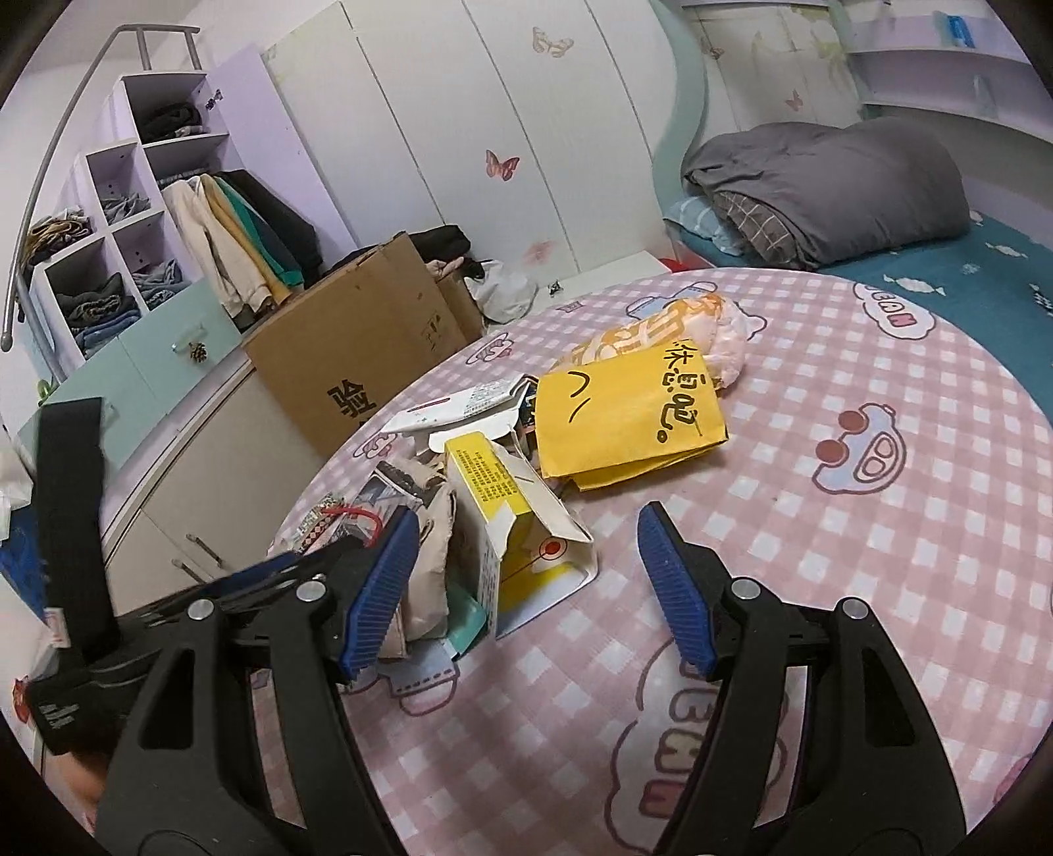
Along its longest axis, how long is the yellow paper bag @ (642, 405)?
Answer:
Around 89 millimetres, longest side.
Camera distance of the yellow paper bag @ (642, 405)?
Answer:
Approximately 186 millimetres.
